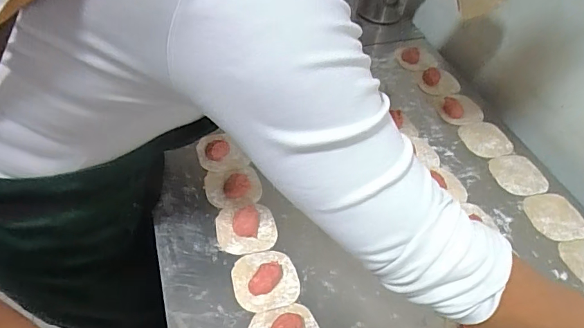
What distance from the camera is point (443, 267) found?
0.32 meters

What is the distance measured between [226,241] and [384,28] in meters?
0.62

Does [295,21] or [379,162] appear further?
[379,162]

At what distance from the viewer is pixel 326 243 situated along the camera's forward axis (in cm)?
54.7

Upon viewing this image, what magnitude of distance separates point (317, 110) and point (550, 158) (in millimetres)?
601

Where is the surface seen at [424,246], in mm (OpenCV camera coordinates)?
(98, 61, 315)

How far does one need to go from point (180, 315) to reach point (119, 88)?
288 mm

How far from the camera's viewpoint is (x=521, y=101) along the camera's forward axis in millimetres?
730

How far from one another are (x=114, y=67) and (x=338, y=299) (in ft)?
1.19

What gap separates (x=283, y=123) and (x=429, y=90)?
581 mm

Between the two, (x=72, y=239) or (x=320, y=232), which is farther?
(x=320, y=232)

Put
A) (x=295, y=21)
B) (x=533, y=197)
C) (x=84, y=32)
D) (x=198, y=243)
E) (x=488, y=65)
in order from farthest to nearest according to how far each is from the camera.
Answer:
(x=488, y=65)
(x=533, y=197)
(x=198, y=243)
(x=84, y=32)
(x=295, y=21)

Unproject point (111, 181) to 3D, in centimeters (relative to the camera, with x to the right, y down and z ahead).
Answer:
(-19.9, 1.9, 46.6)

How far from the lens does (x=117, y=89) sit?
1.045 feet

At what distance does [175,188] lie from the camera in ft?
1.99

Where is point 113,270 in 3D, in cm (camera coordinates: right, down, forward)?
(-23.5, 14.1, 55.7)

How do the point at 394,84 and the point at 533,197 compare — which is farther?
the point at 394,84

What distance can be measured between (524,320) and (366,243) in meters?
0.17

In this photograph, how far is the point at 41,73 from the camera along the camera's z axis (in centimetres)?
31.3

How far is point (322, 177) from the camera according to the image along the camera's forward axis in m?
0.29

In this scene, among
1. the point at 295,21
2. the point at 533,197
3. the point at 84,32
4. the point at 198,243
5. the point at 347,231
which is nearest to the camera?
the point at 295,21

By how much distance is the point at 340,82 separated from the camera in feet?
0.87

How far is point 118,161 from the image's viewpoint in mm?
451
